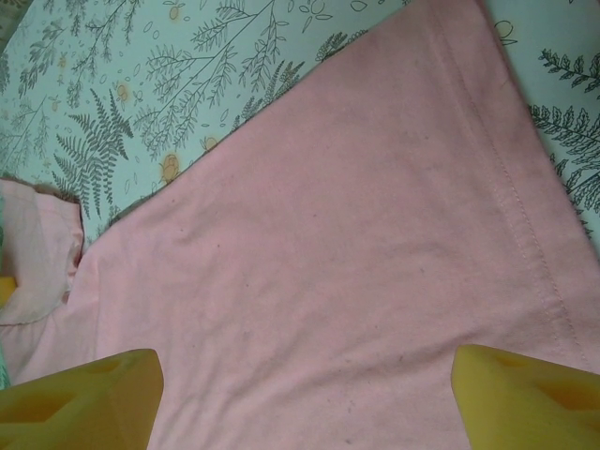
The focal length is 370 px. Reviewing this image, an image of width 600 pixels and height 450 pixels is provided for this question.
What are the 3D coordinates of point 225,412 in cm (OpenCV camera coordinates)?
(-5.6, 13.7, 26.5)

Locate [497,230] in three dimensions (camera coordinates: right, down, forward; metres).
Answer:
(0.087, 0.002, 0.162)

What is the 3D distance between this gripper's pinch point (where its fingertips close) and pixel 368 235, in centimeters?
11.0

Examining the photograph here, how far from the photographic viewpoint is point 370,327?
19.8 centimetres

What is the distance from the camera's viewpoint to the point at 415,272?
18.3 centimetres

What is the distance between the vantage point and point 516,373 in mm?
73

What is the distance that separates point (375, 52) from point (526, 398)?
6.53 inches

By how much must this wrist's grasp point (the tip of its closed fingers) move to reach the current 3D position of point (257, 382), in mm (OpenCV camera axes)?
(-32, 71, 152)

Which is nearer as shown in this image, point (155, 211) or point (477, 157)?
point (477, 157)

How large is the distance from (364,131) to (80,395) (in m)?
0.163

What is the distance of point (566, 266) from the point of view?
0.491 ft

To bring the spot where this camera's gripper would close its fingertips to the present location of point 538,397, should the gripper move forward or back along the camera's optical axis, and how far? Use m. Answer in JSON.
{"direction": "back", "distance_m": 0.029}

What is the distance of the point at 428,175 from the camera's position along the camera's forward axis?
17.5 cm

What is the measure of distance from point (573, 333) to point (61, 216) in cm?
40.1

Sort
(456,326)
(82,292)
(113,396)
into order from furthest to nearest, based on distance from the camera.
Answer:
(82,292)
(456,326)
(113,396)

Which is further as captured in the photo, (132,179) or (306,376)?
(132,179)

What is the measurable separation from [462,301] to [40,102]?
414 millimetres

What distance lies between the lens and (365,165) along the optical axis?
19.1cm

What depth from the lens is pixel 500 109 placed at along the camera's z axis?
156mm

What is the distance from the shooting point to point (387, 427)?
19.9 centimetres

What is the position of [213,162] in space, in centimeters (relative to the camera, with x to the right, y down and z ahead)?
(-6.0, -4.2, 24.6)

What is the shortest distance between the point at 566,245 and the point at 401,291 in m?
0.074

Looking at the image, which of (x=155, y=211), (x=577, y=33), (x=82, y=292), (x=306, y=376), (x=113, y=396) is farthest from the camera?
(x=82, y=292)

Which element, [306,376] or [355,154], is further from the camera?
[306,376]

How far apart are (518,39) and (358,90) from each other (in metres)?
0.072

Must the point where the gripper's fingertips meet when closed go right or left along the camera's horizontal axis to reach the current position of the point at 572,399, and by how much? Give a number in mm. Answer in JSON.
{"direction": "right", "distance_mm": 52}

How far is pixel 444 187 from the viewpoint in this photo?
0.563 ft
